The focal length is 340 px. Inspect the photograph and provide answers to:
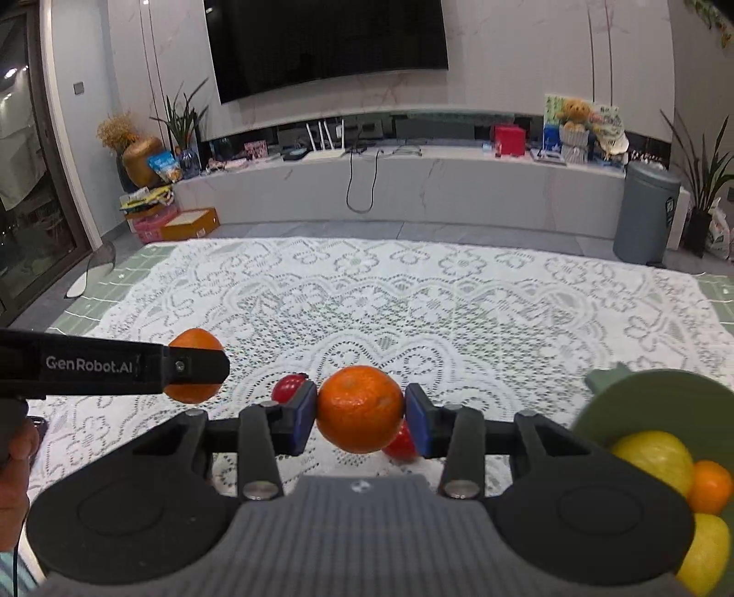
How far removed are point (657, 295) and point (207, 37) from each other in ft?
7.258

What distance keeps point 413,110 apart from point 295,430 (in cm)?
168.9

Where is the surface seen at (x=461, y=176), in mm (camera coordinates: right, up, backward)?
(420, 559, -1326)

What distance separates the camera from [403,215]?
1507mm

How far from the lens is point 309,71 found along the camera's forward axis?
135.0 cm

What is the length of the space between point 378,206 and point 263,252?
3.591 feet

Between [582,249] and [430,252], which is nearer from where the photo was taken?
[430,252]

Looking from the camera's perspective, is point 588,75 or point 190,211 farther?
point 190,211

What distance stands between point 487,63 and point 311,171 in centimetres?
98.0

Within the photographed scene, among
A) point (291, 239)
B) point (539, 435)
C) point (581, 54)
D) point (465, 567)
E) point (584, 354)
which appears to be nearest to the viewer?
point (465, 567)

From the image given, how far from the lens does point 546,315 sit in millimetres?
322

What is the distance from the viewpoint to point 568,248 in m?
1.231

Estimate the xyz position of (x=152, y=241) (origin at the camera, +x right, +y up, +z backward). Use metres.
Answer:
(-1.283, 0.420, -1.813)

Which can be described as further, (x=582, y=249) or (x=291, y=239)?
(x=582, y=249)

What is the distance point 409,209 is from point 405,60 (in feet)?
2.293

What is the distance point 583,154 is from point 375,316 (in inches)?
57.20

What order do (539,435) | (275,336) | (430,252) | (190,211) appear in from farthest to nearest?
(190,211) > (430,252) > (275,336) > (539,435)

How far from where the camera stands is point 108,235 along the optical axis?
209.8 centimetres

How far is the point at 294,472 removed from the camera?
223mm

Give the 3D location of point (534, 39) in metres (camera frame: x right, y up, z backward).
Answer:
(0.771, 1.203, -1.026)

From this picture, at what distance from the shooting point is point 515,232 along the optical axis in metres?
1.374

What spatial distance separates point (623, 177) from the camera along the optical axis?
105.7 centimetres

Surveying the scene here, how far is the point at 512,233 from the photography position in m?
1.370
